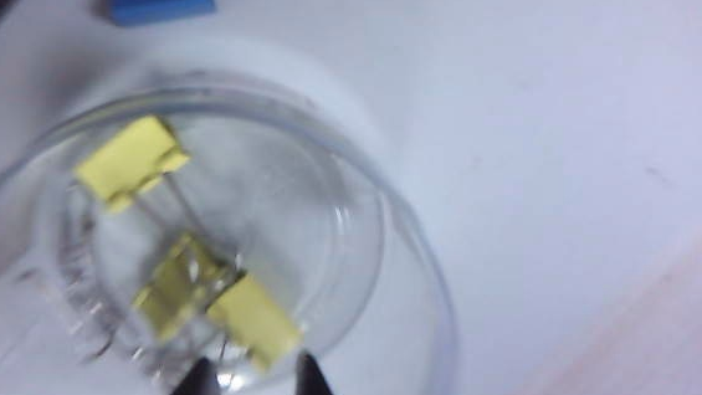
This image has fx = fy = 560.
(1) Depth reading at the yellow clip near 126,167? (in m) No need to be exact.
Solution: 0.15 metres
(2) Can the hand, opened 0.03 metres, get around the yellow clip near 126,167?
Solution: yes
